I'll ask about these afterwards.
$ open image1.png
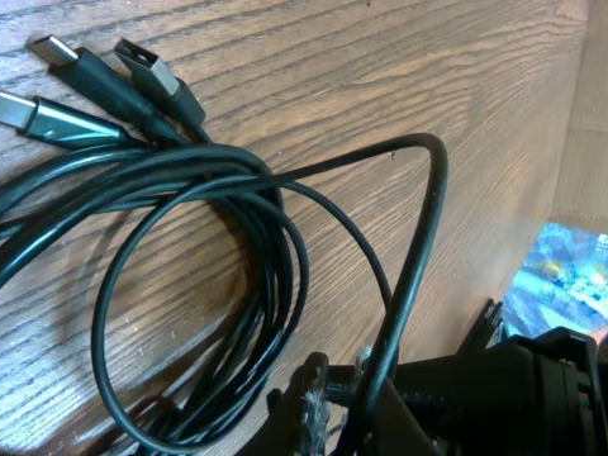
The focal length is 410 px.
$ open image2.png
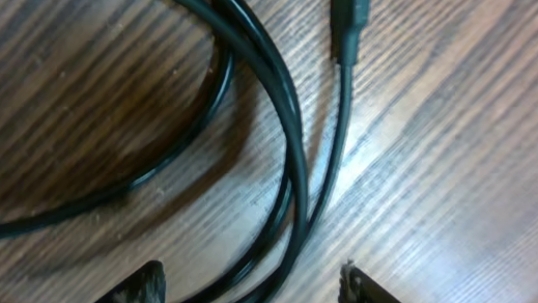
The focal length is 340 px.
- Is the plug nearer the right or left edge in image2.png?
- Right.
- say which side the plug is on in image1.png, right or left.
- Left.
